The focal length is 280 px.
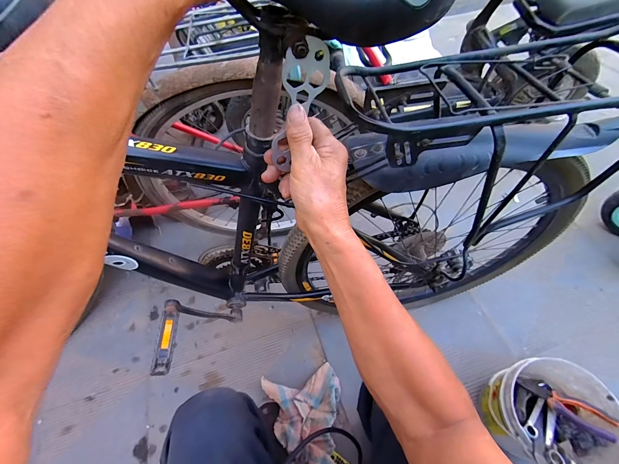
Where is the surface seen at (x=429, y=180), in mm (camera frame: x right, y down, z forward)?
(160, -68, 381)

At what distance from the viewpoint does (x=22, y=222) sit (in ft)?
0.364

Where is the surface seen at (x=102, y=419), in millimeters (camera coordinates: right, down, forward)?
(-563, 510, 774)

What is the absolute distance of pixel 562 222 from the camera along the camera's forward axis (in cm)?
60.7

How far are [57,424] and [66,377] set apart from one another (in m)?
0.115

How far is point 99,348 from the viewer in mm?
864

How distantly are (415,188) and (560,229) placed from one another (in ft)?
1.567

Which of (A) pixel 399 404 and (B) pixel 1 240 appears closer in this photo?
(B) pixel 1 240

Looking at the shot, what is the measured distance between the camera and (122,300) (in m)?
0.946

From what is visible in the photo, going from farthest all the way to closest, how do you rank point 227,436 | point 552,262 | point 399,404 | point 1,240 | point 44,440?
point 552,262, point 44,440, point 227,436, point 399,404, point 1,240

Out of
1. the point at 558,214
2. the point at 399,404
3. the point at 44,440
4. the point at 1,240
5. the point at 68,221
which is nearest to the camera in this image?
the point at 1,240

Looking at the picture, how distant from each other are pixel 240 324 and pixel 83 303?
0.788 m

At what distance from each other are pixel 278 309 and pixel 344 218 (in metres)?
0.692

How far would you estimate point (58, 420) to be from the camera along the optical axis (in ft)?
2.499

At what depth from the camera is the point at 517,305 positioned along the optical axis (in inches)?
33.49

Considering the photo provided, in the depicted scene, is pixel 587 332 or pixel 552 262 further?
pixel 552 262

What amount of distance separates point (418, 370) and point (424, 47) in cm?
173.7

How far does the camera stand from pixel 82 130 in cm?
12.8

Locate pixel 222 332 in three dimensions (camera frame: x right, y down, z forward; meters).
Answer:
(-0.268, 0.312, 0.881)

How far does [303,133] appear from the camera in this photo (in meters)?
0.274

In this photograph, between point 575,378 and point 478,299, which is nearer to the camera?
point 575,378

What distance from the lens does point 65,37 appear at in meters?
0.121

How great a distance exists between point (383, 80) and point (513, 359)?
0.991m
